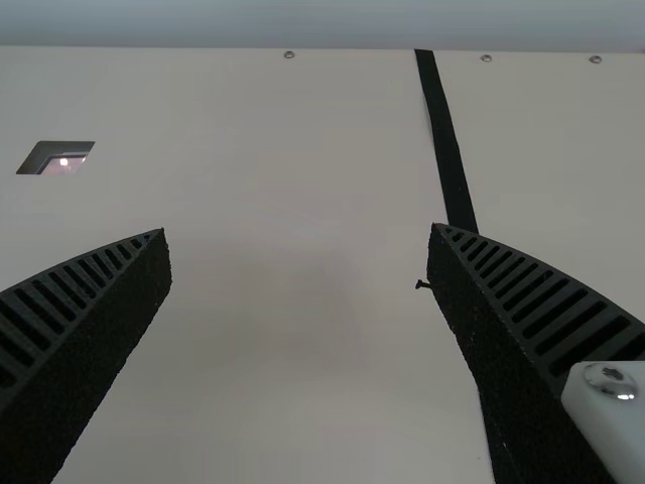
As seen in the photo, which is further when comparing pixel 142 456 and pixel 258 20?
pixel 258 20

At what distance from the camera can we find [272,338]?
0.944 feet

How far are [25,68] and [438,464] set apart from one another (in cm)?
64.4

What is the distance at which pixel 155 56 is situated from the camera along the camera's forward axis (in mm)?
524

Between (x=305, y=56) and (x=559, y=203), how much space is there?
35.5cm

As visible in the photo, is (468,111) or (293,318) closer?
(293,318)

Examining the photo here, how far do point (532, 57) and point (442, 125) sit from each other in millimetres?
204

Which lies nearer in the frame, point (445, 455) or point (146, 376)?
point (445, 455)

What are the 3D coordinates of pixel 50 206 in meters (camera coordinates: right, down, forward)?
(-0.256, -0.033, 0.368)

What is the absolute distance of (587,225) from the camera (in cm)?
34.5

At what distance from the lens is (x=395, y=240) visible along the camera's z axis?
13.31 inches

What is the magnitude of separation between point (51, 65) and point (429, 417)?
0.608 metres

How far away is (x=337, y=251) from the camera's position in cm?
33.2

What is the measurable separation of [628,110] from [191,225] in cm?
49.2

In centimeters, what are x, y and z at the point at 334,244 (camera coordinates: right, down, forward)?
(0.9, 0.3, 33.7)

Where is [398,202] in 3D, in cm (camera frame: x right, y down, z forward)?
(6.9, -3.6, 36.4)

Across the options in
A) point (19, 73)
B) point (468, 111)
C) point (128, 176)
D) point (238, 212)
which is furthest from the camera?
point (19, 73)

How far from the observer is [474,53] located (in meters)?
0.521

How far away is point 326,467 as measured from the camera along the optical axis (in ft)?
0.777

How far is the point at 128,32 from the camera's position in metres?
0.564

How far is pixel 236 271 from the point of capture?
32.2 centimetres

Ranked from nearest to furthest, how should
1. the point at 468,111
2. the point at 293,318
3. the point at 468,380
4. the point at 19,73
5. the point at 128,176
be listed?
the point at 468,380 → the point at 293,318 → the point at 128,176 → the point at 468,111 → the point at 19,73

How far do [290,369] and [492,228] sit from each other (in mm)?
209
